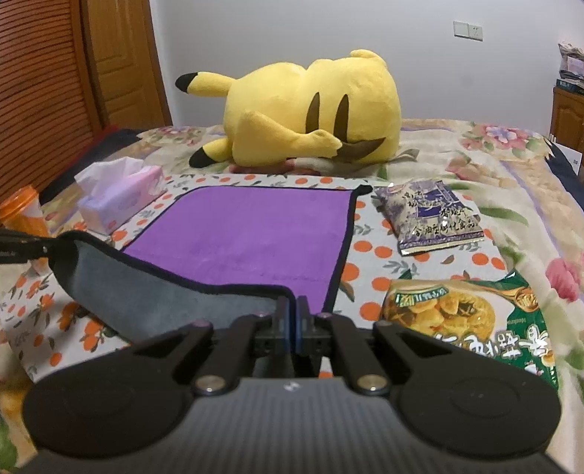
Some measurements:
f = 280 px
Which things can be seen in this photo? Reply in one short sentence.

There is a plush toy, a purple mat with a dark edge, two snack packets, a pack of tissues and patterned cloths.

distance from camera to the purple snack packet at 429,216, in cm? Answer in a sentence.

Its depth is about 28.8 centimeters.

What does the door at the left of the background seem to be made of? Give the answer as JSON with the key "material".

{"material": "wood"}

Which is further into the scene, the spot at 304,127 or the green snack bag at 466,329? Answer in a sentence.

It's the spot at 304,127.

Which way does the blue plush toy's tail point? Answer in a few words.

The plush toy is yellow, not blue.

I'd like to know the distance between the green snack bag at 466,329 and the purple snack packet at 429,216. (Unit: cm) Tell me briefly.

Somewhere around 16.5 centimeters.

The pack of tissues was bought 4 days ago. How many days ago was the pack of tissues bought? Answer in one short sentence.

The pack of tissues was bought 4 days ago.

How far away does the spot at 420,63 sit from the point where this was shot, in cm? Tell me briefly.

Estimated at 113.2 centimeters.

